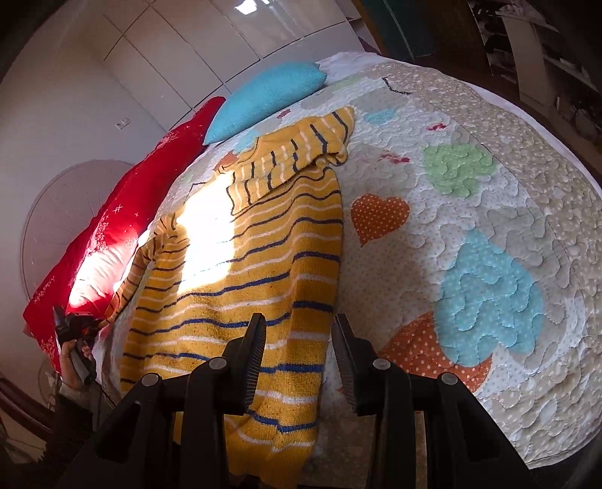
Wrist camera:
- Tell me the distance from the camera to the spot at x=460, y=102. Use cm.
- 21.2 cm.
- Quick one: the spot at x=423, y=388 or the spot at x=305, y=112, which is farther out from the camera?
- The spot at x=305, y=112.
- Next, the distance between the spot at x=305, y=112 and the spot at x=473, y=393. Use cm.
- 55.8 cm.
- 30 cm: is the spot at x=344, y=66 farther than that from the camera?
- Yes.
- Depth estimate for the spot at x=473, y=393, please. Use cm.
- 9.1 cm.
- Is the spot at x=196, y=243 less than 20 cm from the camera?
- No.
- What's the as-the-crow-flies distance from the spot at x=196, y=243 to the spot at x=460, y=102? Use cm.
- 47.4 cm.
